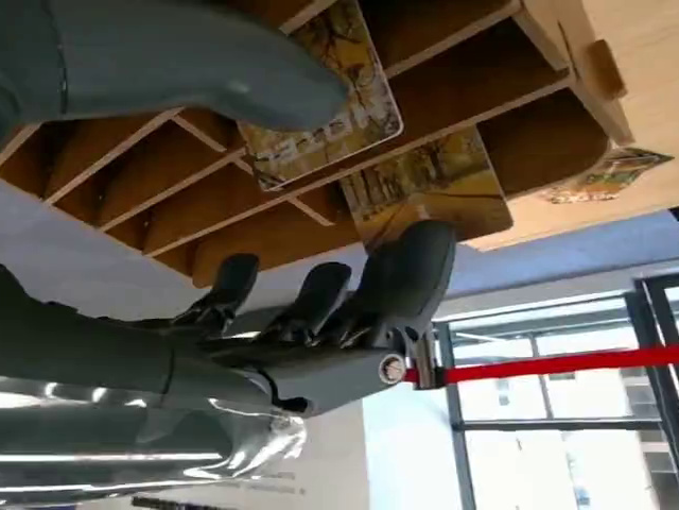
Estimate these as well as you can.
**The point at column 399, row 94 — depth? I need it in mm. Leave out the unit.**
179

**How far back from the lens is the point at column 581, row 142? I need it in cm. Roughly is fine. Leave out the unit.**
17

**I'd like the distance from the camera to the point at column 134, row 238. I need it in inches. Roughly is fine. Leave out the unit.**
10

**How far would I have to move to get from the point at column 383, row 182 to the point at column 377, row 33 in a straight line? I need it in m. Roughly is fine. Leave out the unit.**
0.06

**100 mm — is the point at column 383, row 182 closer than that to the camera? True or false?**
false

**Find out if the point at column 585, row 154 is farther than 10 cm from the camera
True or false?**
true

